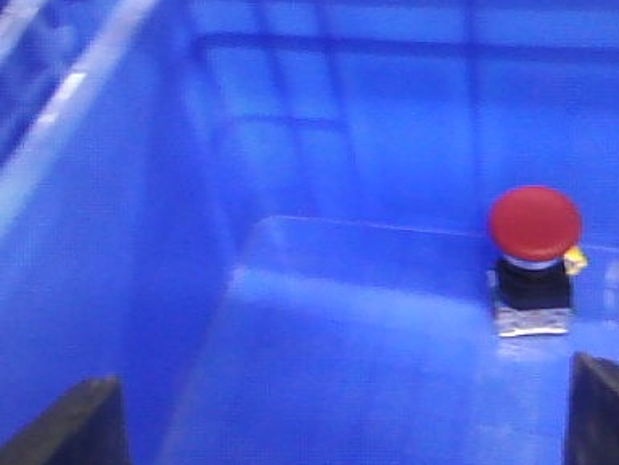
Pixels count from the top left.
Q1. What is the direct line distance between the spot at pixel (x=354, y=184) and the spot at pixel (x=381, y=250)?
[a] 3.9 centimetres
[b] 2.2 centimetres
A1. [a]

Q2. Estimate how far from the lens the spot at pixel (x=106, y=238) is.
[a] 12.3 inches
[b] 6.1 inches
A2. [a]

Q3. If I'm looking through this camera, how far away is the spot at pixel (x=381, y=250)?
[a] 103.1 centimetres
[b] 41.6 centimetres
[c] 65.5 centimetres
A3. [b]

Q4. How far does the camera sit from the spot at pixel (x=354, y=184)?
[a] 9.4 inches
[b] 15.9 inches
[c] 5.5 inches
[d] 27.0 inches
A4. [b]

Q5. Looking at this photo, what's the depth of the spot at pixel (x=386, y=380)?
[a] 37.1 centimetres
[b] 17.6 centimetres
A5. [a]

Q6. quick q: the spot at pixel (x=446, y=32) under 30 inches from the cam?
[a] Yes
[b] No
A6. [a]

